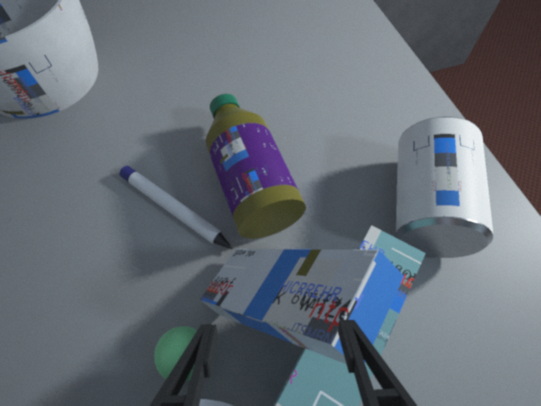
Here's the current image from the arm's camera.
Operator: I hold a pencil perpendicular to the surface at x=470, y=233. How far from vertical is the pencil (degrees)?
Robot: 90 deg
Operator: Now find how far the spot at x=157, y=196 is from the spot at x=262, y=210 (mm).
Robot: 118 mm
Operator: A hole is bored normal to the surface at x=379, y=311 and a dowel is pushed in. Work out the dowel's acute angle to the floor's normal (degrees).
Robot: 37 deg
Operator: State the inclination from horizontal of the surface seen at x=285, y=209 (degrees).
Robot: 90 deg
